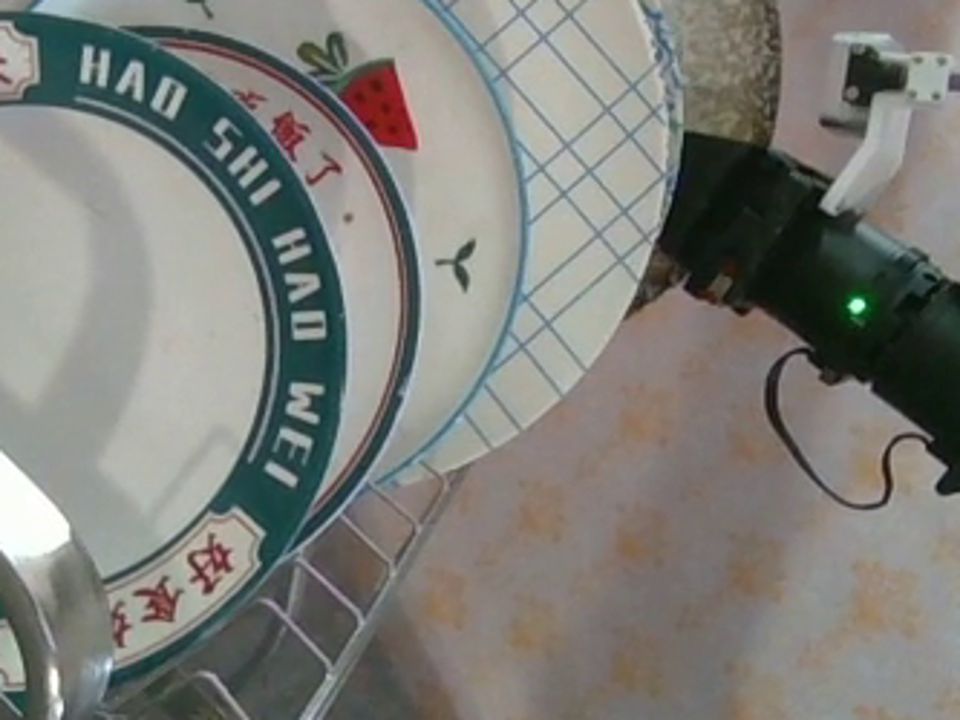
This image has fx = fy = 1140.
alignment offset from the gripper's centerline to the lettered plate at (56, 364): 116mm to the left, 101mm down
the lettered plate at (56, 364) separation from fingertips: 239mm
